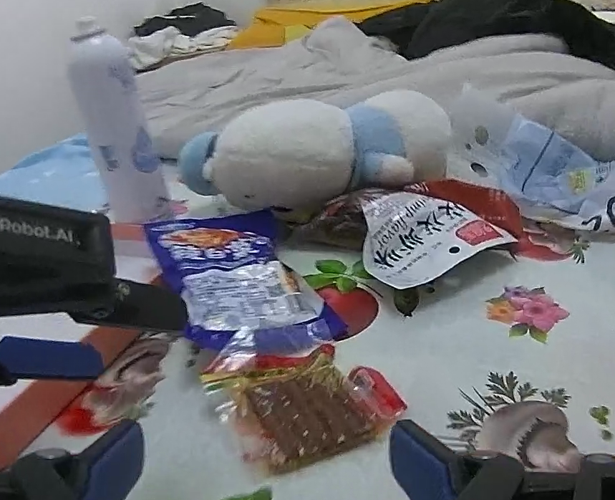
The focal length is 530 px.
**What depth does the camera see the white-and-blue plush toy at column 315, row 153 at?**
~17.4in

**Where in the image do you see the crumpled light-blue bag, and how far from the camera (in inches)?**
column 608, row 182, 15.6in

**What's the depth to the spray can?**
~17.3in

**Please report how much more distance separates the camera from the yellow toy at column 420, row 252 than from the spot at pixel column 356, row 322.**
yellow toy not visible

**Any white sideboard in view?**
no

